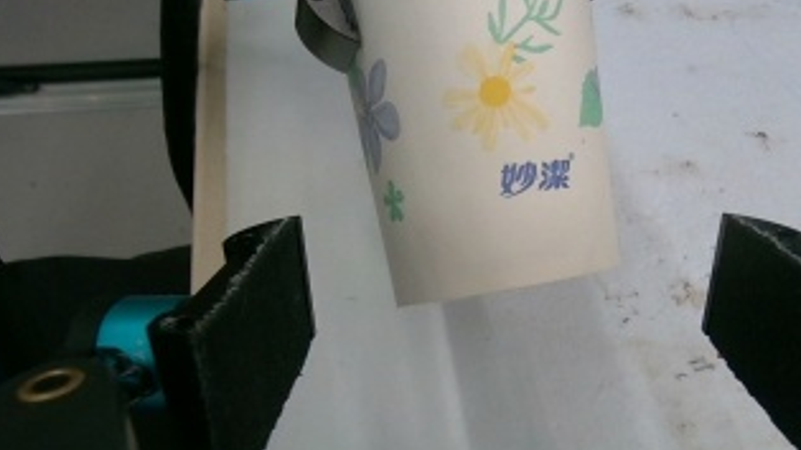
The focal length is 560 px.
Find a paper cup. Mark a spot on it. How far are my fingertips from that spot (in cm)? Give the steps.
Where the fingertips would meet: at (508, 311), depth ≈ 11.2 cm
Paper cup: at (486, 138), depth ≈ 10.6 cm
Ahead = object depth - fingertip depth = 10.6 - 11.2 = -0.6 cm
Right of the fingertips ≈ -0.5 cm
Down from the fingertips ≈ -3.3 cm
Distance = √(ahead² + right² + down²) = √((-0.6)² + (-0.5)² + (-3.3)²) = 3.4 cm
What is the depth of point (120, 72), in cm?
129.9
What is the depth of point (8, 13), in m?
1.43
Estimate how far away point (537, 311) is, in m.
0.21
